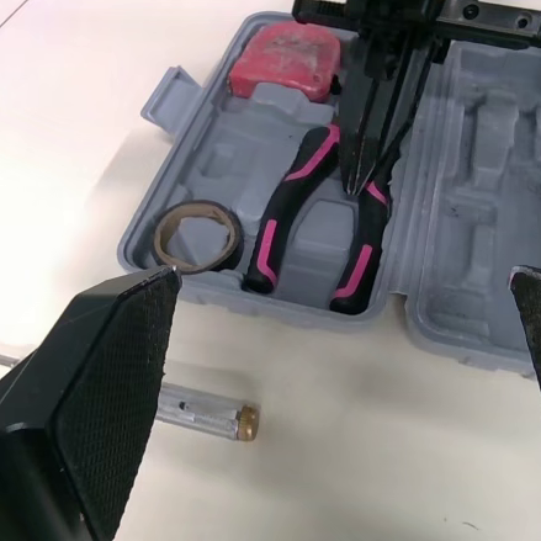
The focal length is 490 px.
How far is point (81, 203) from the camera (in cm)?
24.6
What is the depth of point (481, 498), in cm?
17.1
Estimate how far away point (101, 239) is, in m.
0.233
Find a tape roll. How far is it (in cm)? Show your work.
Location: (195, 208)
Edge pixels: (153, 242), (241, 230)
Size in the image = √((241 - 153)² + (242 - 230)²) = 89 px
Actual size ≈ 4.0 cm
Distance = focal length · actual size / size in the image = 490 · 4.0 / 89 = 22.0 cm
